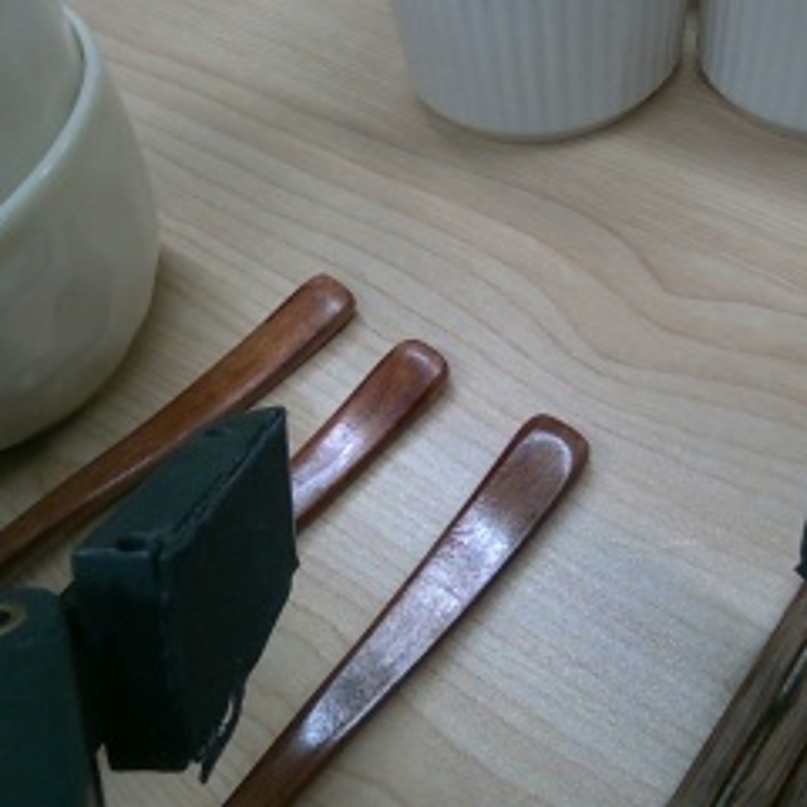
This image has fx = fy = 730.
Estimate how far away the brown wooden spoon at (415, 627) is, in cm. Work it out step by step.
Actual size ≈ 1.1 cm
Edge pixels: (389, 606), (434, 642)
Size in pixels = sqrt((434 - 389)^2 + (642 - 606)^2) = 58 px
Depth = focal length * actual size / size in pixels = 730 * 1.1 / 58 = 13.8 cm
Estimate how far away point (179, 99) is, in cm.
25.4
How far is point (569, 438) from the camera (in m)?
0.150
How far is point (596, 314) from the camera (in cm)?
17.6
